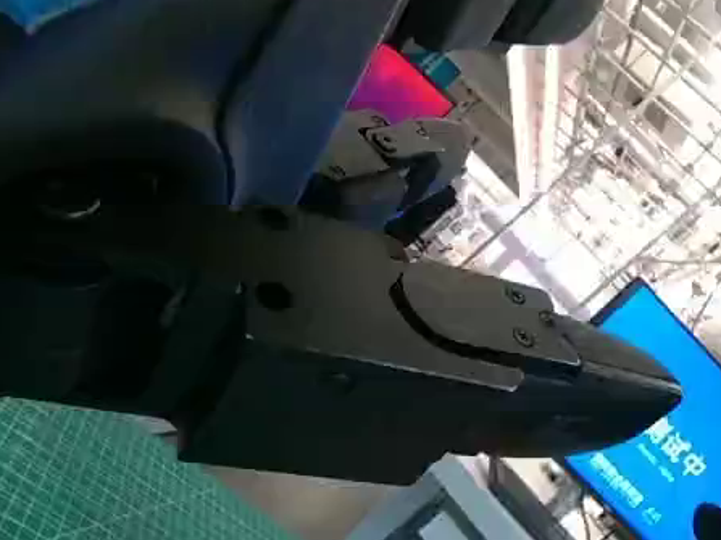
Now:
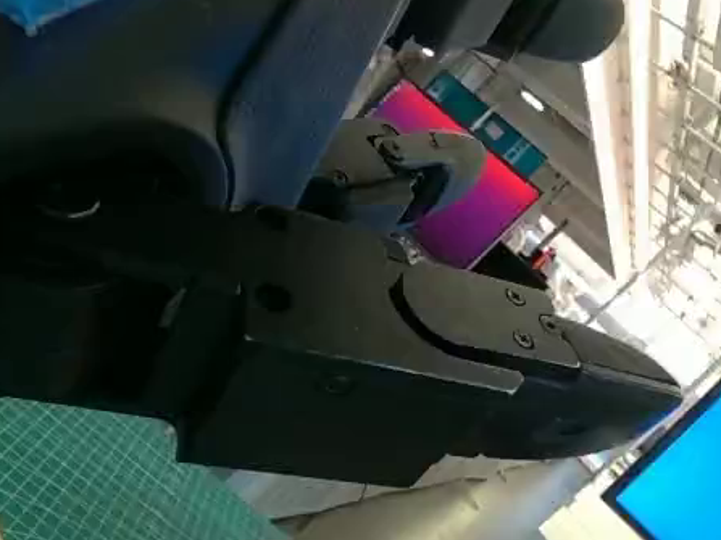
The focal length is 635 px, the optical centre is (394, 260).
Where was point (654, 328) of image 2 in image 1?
[553, 247]
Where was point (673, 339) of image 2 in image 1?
[571, 258]
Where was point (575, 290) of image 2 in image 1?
[481, 207]
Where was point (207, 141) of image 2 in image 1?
on the gripper
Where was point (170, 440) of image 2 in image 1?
hidden
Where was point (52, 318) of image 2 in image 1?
on the gripper
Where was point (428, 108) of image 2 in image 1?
hidden
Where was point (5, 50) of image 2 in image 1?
on the gripper
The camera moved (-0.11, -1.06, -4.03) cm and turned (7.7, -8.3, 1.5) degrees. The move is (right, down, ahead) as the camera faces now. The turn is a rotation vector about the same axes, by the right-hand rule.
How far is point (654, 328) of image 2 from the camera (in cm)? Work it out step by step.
In image 1: (553, 247)
Lens distortion: small
Without the rotation = (553, 247) rotated by (-7.7, 8.3, -1.5) degrees = (657, 329)
Shift in x = 657 - 654 = 3 px, too small to triangulate
Depth by eye ≈ 439.4 cm
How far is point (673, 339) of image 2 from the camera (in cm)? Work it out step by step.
In image 1: (571, 258)
Lens distortion: small
Without the rotation = (571, 258) rotated by (-7.7, 8.3, -1.5) degrees = (678, 340)
Shift in x = 678 - 673 = 5 px, too small to triangulate
Depth by eye ≈ 436.6 cm
